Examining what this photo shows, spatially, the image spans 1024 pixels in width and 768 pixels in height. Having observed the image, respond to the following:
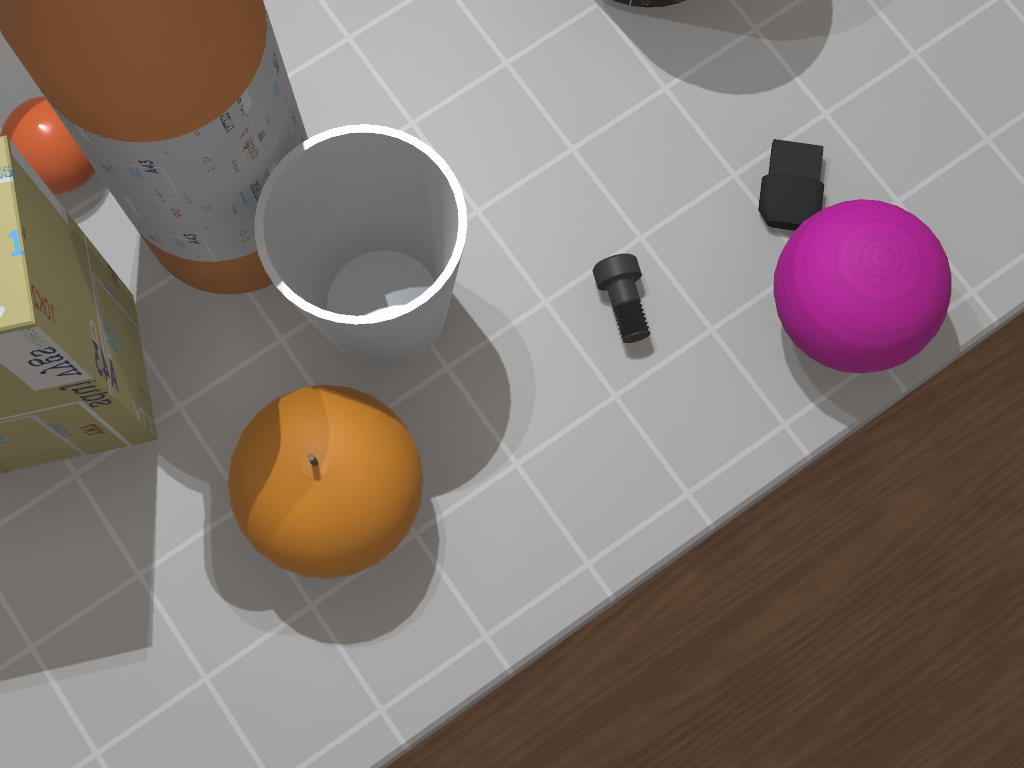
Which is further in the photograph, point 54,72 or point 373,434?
point 373,434

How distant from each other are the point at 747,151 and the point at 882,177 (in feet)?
0.187

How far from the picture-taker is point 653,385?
594 mm

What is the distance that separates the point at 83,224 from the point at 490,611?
0.761 feet

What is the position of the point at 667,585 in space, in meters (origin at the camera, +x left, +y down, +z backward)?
(-0.137, 0.177, -1.301)

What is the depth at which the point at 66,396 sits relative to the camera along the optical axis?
0.509 m

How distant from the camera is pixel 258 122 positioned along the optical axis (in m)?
0.486

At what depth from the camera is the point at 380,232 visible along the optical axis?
0.589 meters

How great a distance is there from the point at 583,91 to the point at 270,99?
0.591 ft

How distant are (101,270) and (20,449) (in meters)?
0.075

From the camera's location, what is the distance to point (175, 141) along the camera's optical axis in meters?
0.461

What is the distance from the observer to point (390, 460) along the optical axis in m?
0.527

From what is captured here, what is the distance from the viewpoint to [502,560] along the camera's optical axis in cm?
57.6

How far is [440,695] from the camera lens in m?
0.562

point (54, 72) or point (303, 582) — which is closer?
point (54, 72)

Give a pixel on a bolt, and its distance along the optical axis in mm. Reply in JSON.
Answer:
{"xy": [623, 294], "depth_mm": 588}

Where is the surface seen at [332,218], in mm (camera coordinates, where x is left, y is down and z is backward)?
(69, -63, -567)

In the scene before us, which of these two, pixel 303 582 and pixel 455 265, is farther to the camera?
pixel 303 582

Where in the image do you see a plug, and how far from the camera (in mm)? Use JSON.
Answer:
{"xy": [791, 184], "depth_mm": 604}
